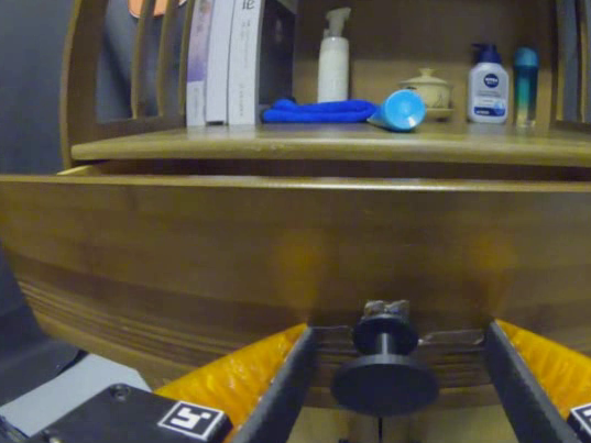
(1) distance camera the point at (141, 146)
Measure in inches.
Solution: Approx. 9.3 inches.
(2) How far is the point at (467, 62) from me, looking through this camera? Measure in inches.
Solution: Approx. 17.3 inches.
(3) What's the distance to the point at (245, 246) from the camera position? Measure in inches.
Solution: Approx. 5.8 inches.
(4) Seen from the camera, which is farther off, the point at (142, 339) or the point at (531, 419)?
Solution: The point at (142, 339).
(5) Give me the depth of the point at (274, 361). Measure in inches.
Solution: Approx. 5.0 inches.
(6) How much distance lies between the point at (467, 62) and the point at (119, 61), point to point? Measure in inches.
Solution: Approx. 38.6 inches.
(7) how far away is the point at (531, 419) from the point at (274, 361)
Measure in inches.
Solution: Approx. 3.6 inches.
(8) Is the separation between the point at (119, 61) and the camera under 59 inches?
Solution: Yes.
